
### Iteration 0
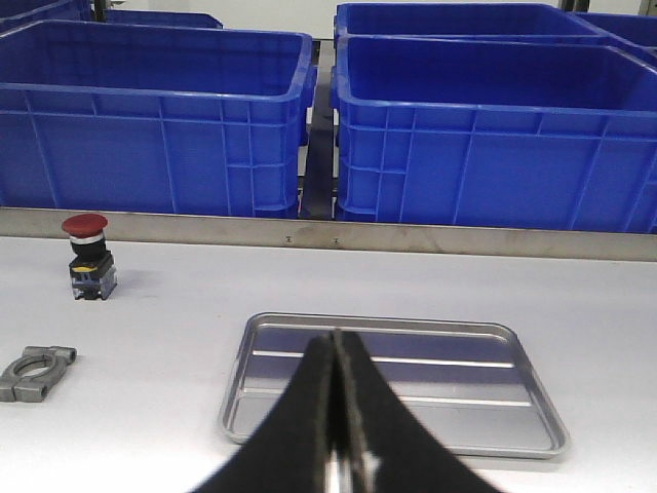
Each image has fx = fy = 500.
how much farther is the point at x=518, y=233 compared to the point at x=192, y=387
8.4 in

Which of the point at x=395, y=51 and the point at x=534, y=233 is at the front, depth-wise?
the point at x=534, y=233

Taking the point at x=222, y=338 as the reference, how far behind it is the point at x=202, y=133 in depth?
4.2 in


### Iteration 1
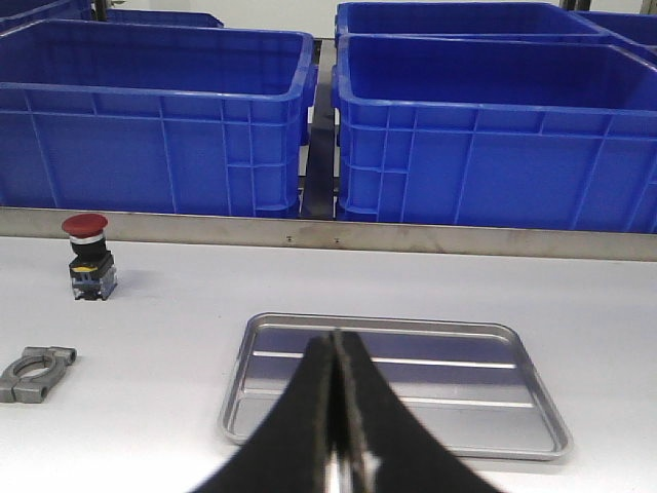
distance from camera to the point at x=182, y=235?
23.8 in


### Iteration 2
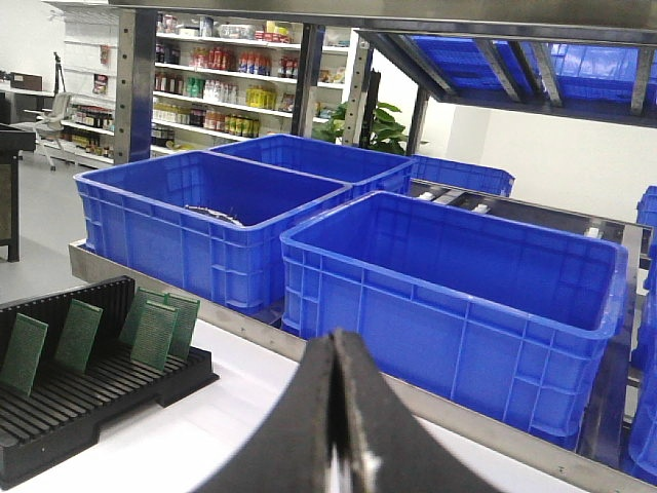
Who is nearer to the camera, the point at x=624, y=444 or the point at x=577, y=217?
the point at x=624, y=444

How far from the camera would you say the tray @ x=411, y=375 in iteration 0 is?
15.8 in


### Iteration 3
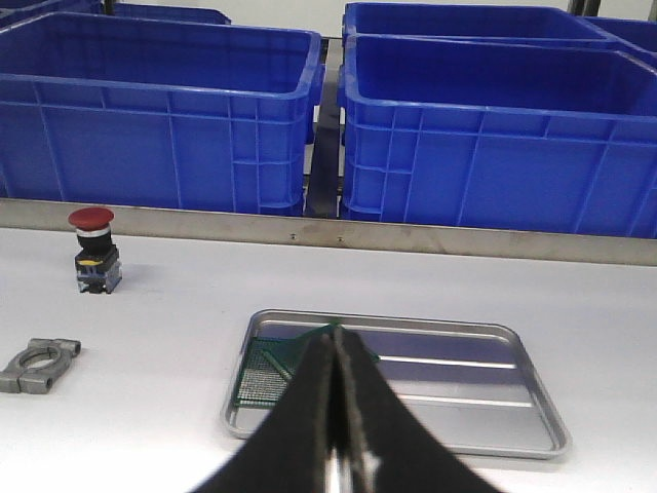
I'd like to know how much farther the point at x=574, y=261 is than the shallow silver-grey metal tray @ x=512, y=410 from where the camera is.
9.3 in

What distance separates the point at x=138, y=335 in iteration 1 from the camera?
17.2 in

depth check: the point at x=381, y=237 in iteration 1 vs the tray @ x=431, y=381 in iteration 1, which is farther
the point at x=381, y=237 in iteration 1

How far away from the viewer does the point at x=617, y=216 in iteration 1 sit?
23.1 in

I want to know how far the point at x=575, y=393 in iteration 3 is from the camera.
15.6 in

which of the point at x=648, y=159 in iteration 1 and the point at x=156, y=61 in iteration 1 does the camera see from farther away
the point at x=156, y=61 in iteration 1

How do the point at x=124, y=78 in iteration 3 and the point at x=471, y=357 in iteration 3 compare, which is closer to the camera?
the point at x=471, y=357 in iteration 3

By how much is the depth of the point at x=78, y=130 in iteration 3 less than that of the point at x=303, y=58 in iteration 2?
38.4 in

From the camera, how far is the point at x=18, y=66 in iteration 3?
27.8 in

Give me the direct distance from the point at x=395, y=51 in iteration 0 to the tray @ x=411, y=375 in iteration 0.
21.6 in

